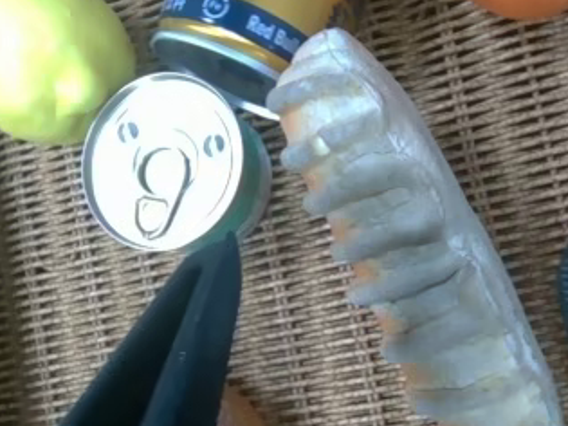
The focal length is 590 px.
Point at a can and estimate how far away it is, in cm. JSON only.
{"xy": [175, 163], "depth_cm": 21.4}
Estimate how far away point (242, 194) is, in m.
0.214
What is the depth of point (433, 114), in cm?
23.0
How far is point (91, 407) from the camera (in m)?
0.080
